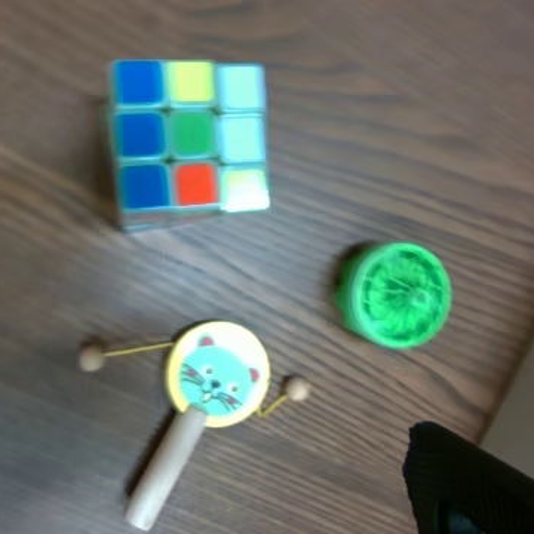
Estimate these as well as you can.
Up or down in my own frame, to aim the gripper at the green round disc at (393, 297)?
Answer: down
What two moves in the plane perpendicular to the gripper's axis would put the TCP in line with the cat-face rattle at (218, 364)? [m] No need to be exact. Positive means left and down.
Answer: -0.01, 0.07
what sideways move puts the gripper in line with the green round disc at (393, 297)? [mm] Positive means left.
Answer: -96
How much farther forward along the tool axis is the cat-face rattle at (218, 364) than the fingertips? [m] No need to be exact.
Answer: 0.11
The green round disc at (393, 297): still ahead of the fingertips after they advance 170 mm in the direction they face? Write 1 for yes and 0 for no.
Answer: 0
